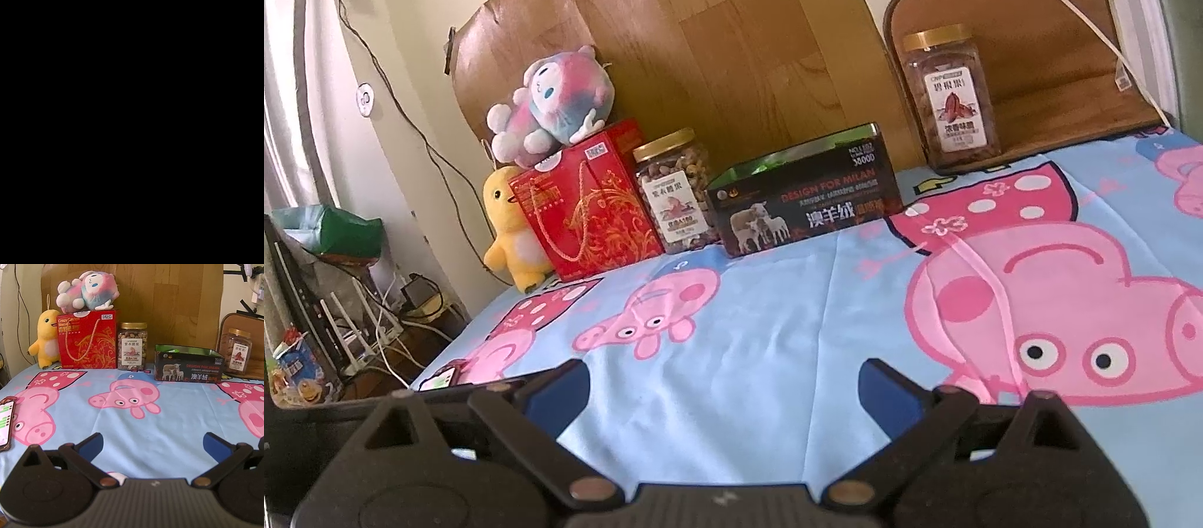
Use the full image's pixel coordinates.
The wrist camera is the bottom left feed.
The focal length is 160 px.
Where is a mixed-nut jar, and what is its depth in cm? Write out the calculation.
Pixel: (132, 346)
Edge pixels: (117, 346), (146, 346)
Apparent size = 146 − 117 = 29 px
True size ≈ 8.8 cm
Distance from the camera = focal length × true size ÷ apparent size = 160 × 8.8 ÷ 29 = 48.6 cm
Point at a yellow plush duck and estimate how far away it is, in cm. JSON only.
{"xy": [45, 340], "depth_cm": 44.3}
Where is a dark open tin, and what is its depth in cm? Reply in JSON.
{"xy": [189, 364], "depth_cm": 42.3}
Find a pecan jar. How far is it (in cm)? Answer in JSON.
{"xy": [238, 351], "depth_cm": 49.7}
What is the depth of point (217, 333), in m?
0.58
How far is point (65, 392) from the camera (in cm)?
35.7
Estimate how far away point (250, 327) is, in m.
0.53
